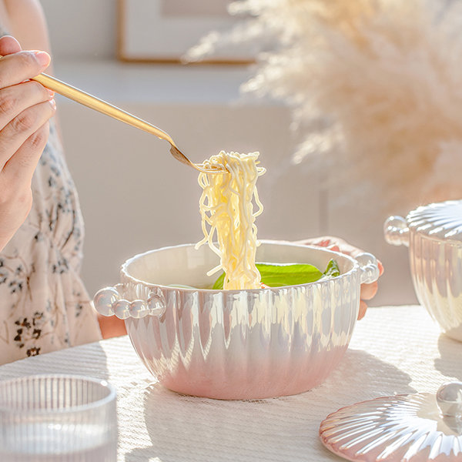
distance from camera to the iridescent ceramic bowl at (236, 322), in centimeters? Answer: 81.8 centimeters.
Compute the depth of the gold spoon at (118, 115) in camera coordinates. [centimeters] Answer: 84.9 centimeters.
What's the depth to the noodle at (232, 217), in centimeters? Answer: 95.8 centimeters.
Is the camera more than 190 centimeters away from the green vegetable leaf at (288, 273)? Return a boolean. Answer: False
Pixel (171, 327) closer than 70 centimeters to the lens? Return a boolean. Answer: False
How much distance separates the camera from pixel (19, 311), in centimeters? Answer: 116.3 centimeters.
